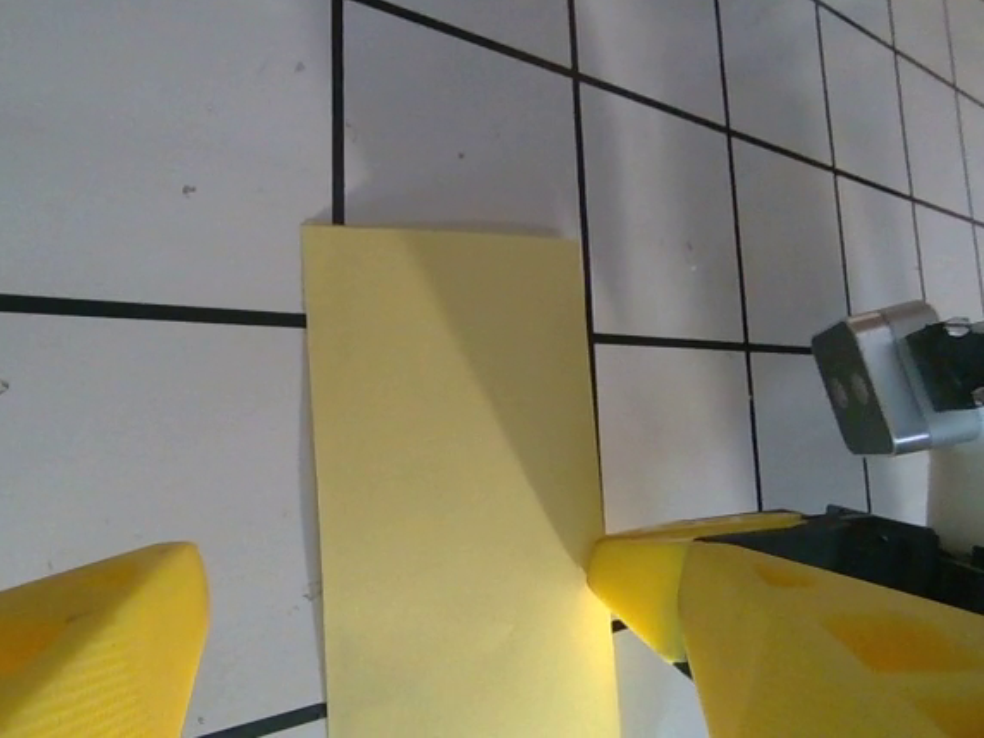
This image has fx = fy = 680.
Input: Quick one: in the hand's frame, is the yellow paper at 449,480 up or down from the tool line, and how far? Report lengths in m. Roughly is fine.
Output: down 0.06 m
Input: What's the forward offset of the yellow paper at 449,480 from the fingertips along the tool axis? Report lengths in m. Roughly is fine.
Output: approx. 0.09 m
